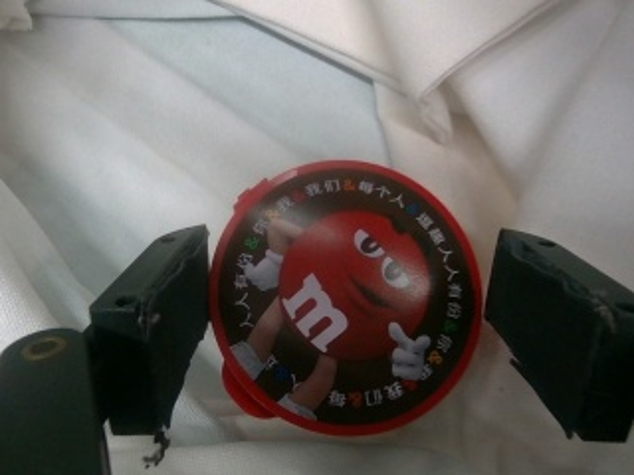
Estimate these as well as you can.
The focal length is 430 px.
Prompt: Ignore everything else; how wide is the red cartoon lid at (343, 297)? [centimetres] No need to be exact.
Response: 5 centimetres

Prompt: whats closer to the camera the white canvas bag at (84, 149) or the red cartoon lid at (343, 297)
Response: the red cartoon lid

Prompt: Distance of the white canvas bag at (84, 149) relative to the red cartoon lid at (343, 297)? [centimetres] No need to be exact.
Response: 14 centimetres

